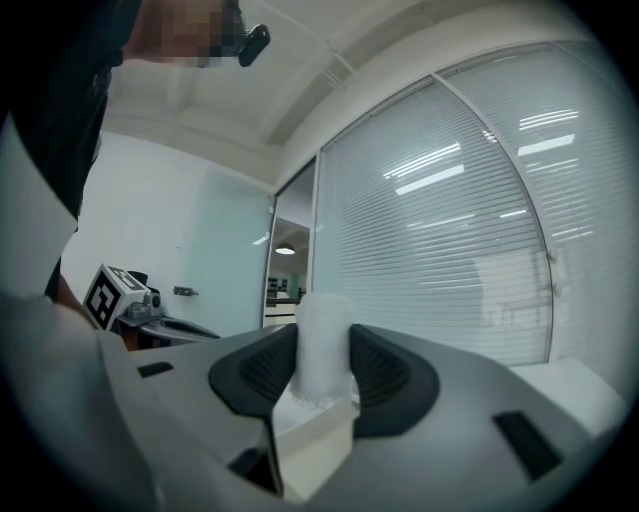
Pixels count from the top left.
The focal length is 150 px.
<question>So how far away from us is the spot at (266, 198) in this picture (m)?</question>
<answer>The camera is 1.7 metres from the spot at (266, 198).</answer>
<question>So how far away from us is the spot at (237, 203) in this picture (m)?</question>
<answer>The camera is 1.5 metres from the spot at (237, 203).</answer>
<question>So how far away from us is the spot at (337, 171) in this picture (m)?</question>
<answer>The camera is 1.0 metres from the spot at (337, 171).</answer>
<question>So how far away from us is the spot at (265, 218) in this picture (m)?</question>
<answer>The camera is 1.7 metres from the spot at (265, 218).</answer>
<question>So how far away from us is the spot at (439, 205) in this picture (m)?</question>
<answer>The camera is 0.5 metres from the spot at (439, 205).</answer>
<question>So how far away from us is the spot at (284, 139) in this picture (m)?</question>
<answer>The camera is 2.0 metres from the spot at (284, 139).</answer>
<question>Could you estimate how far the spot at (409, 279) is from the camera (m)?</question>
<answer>Looks like 0.5 metres.</answer>
